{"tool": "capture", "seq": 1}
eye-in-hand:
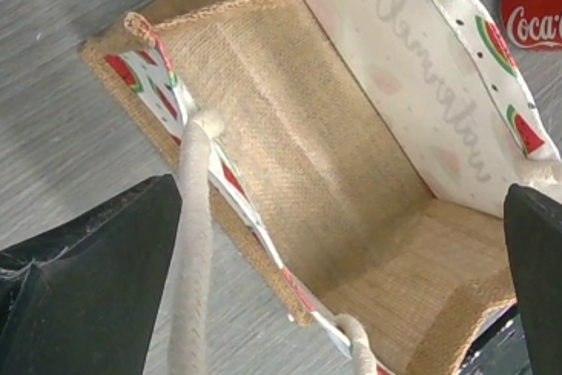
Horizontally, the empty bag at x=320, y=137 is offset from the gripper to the left.
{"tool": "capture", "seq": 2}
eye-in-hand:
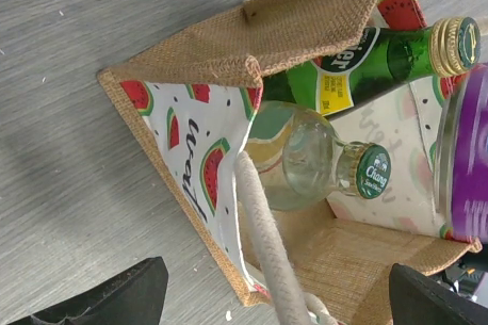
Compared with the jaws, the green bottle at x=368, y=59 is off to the right.
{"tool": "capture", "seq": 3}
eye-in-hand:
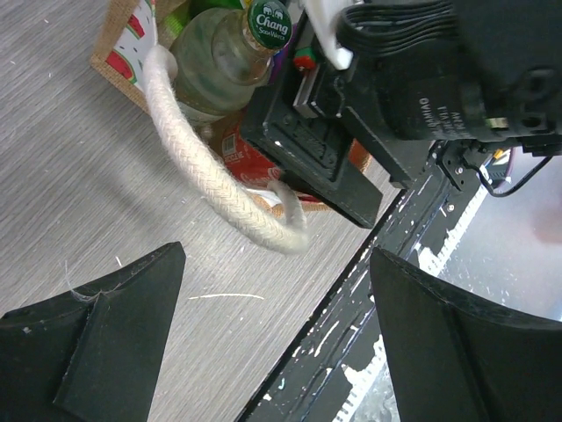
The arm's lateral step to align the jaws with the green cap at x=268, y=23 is 0.4 centimeters left.
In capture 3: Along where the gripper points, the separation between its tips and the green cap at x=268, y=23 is 10.5 centimeters.
